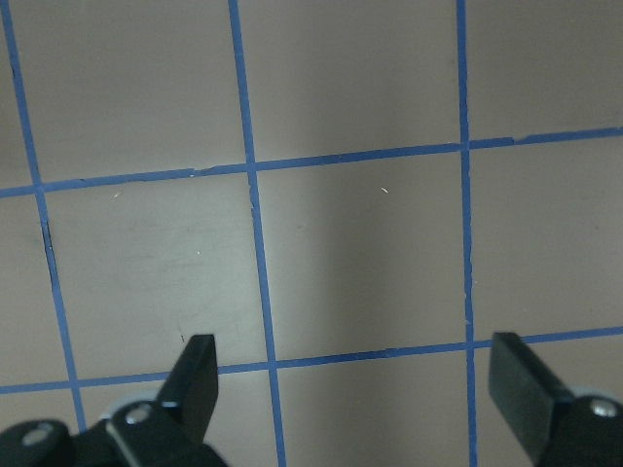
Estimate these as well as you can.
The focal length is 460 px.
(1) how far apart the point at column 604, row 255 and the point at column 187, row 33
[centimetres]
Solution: 53.7 centimetres
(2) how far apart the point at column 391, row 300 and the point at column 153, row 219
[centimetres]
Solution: 29.1 centimetres
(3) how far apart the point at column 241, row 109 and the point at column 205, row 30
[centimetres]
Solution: 8.9 centimetres
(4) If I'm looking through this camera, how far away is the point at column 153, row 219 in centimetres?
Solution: 51.8 centimetres
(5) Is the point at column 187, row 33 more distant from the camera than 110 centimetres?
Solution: no
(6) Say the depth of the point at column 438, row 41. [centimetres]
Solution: 49.1 centimetres
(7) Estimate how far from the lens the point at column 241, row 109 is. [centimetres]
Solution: 49.9 centimetres
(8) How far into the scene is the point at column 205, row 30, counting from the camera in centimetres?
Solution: 48.4 centimetres
